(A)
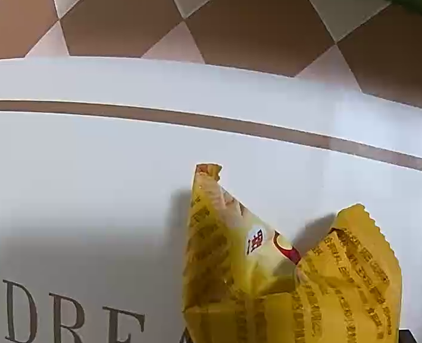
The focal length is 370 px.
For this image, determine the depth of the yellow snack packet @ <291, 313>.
0.079 m
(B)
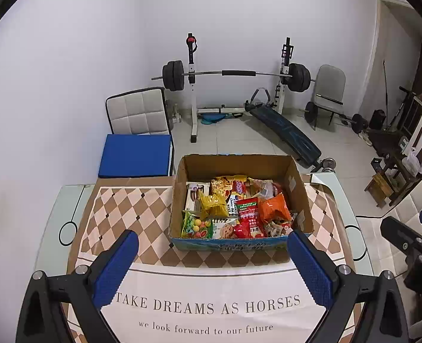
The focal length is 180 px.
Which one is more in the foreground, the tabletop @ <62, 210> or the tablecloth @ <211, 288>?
the tablecloth
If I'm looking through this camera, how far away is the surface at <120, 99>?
0.987 m
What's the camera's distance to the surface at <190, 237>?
0.430 m
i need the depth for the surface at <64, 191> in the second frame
0.592 m
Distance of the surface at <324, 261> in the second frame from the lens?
0.070 m
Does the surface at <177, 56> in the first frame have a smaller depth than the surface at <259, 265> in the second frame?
yes
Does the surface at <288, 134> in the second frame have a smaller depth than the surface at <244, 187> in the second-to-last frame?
no
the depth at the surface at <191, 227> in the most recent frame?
0.439 m
